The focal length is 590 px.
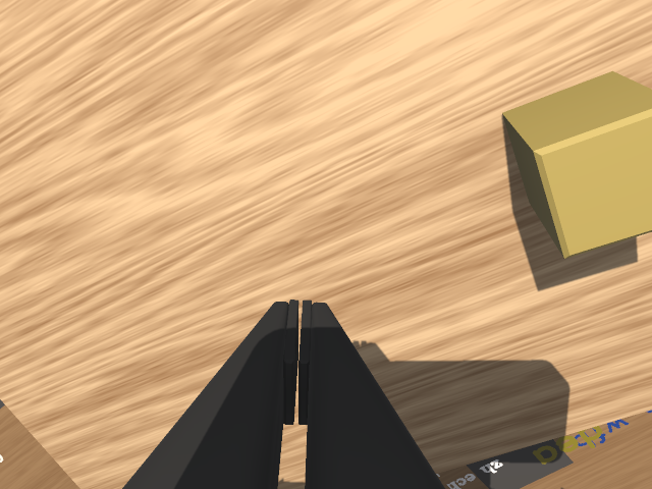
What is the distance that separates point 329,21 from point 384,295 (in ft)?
0.30

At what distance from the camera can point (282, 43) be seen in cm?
17.1

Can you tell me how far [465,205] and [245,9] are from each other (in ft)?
0.29

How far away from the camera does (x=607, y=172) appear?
13.8 cm

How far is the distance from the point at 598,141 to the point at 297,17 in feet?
0.29

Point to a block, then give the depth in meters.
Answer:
[602,162], 0.137 meters

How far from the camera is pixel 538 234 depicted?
19.0 centimetres

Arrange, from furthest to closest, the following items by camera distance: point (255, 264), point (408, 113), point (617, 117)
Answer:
1. point (255, 264)
2. point (408, 113)
3. point (617, 117)

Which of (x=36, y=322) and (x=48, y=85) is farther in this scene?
(x=36, y=322)

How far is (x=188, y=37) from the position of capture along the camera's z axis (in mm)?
172

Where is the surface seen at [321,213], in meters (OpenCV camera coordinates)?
(-0.002, -0.010, 0.193)

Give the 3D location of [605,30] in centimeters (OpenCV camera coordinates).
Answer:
(7.6, -5.9, 16.3)

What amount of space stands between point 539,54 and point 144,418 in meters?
0.20

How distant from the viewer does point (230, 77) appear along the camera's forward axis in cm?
17.6

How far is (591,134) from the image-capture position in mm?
135

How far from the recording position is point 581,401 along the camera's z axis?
0.711ft

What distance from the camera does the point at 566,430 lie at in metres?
0.22

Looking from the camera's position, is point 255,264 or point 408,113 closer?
point 408,113
